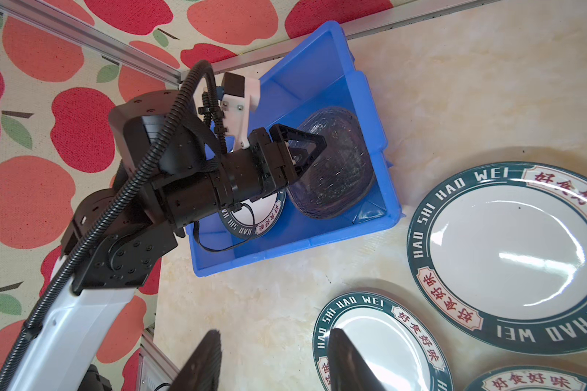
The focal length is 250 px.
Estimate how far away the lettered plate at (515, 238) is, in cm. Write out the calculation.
Actual span ≈ 18.1 cm
Opposite edges: (514, 162), (514, 350)
Apparent span = 350 - 162 = 188 px
Depth = focal length · actual span / apparent span = 250 · 18.1 / 188 = 24.1 cm
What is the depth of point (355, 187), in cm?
34.3
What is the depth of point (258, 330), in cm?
48.1
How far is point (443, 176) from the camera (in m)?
0.31
